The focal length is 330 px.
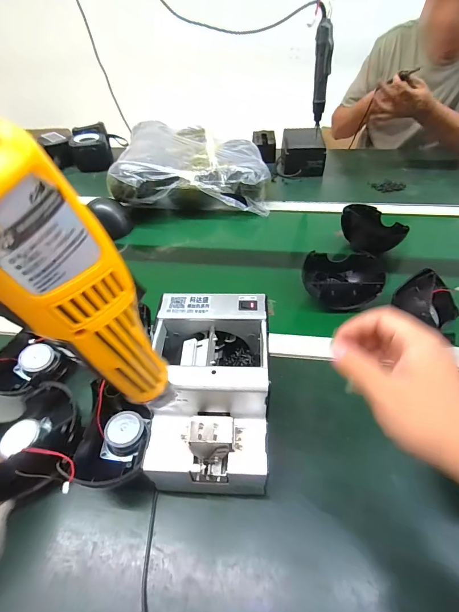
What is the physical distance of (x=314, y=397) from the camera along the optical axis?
0.434 meters

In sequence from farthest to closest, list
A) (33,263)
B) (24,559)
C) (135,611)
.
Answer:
(24,559) → (135,611) → (33,263)

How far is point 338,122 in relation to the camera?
118.7cm

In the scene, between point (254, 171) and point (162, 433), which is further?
point (254, 171)

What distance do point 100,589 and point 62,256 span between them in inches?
14.60

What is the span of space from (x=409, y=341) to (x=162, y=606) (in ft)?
1.086

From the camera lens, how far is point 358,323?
0.295 meters

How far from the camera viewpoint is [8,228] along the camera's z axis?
0.289ft

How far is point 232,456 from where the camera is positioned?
12.80 inches

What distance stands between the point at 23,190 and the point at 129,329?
0.084 meters

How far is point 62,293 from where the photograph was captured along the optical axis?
0.114m

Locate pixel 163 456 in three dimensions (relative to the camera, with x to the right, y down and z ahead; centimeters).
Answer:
(-6.7, 15.1, 32.9)

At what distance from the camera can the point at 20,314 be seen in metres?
0.113

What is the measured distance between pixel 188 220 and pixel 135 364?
736mm

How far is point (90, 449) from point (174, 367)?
0.174 metres

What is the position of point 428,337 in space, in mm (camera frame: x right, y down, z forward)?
(155, 24, 254)

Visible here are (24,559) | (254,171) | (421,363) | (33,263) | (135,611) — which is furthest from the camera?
(254,171)

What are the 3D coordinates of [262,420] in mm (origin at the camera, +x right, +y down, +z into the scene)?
(35, 121, 346)

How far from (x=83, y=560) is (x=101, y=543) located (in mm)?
20

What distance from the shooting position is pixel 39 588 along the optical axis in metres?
0.327

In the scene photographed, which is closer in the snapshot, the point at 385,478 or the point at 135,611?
the point at 135,611

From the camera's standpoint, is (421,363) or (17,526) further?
(17,526)

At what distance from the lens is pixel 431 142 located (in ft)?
3.424
